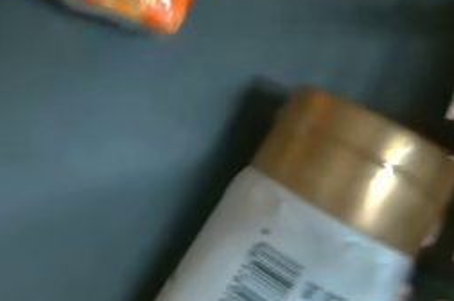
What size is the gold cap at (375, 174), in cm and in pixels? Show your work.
Real size ≈ 4.5 cm
Endpoints: (277, 123), (442, 210)
Size in pixels = √((442 - 277)² + (210 - 123)²) = 187 px
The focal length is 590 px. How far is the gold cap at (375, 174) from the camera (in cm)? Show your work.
Distance = focal length · real size / size in pixels = 590 · 4.5 / 187 = 14.2 cm
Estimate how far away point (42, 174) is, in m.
0.17
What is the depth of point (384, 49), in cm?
17.7
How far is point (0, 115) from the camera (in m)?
0.17
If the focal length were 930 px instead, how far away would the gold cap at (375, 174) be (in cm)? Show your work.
Distance = focal length · real size / size in pixels = 930 · 4.5 / 187 = 22.4 cm
